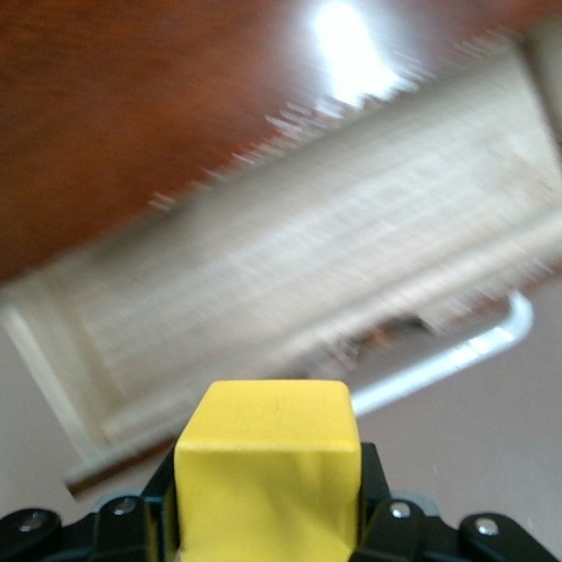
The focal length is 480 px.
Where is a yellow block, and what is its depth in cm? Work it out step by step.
Location: (266, 449)
Edges: (176, 484), (359, 484)
Size in pixels = 359 - 176 = 183 px
Actual size ~ 5.0 cm
Distance from the camera = focal length * actual size / size in pixels = 480 * 5.0 / 183 = 13.1 cm
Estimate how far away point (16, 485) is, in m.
0.41
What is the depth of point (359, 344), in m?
0.23
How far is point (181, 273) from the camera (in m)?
0.28
